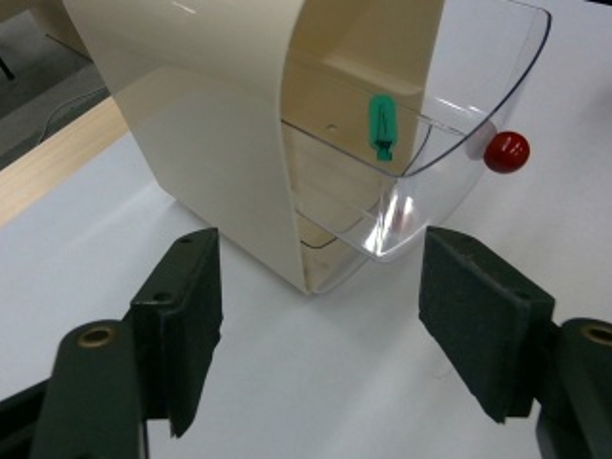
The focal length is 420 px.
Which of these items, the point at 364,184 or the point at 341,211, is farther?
the point at 341,211

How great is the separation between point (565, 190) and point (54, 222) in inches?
16.65

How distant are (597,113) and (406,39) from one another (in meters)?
0.25

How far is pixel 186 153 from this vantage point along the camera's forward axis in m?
0.24

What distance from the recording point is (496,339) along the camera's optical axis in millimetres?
77

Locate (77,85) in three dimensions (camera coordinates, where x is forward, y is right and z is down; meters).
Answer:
(1.710, -0.969, -0.612)

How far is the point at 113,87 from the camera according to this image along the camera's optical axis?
246mm

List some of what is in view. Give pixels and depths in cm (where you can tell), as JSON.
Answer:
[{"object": "small red ball handle", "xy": [507, 152], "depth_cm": 17.0}, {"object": "clear drawer", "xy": [417, 144]}]

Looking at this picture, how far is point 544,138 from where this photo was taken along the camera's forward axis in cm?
36.9

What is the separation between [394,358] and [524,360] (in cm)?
20.3

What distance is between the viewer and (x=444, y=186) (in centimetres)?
16.5

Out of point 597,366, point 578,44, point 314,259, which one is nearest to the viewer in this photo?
point 597,366

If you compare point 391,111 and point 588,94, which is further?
point 588,94

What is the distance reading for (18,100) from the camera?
1671 mm

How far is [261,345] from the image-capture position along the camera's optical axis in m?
0.28

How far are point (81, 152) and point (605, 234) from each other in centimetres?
47.9

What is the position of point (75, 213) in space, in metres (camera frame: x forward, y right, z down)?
(0.353, -0.201, -0.014)

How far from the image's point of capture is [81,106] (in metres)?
1.62
